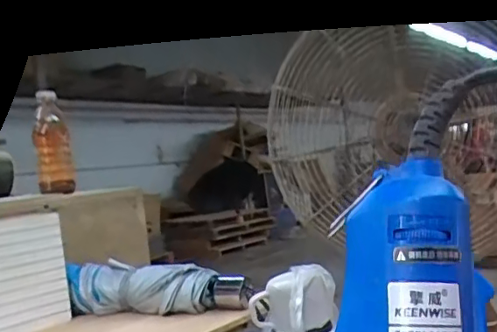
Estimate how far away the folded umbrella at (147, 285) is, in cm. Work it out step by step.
Edge pixels: (69, 287), (251, 287)
True size ≈ 24.2 cm
Apparent size = 251 - 69 = 182 px
Focal length ≈ 530 px
Depth = focal length × true size / apparent size = 530 × 24.2 / 182 = 70.5 cm
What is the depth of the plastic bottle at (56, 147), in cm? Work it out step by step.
Edge pixels: (44, 89), (58, 193)
True size ≈ 19.1 cm
Apparent size = √((58 - 44)² + (193 - 89)²) = 105 px
Depth = focal length × true size / apparent size = 530 × 19.1 / 105 = 96.4 cm
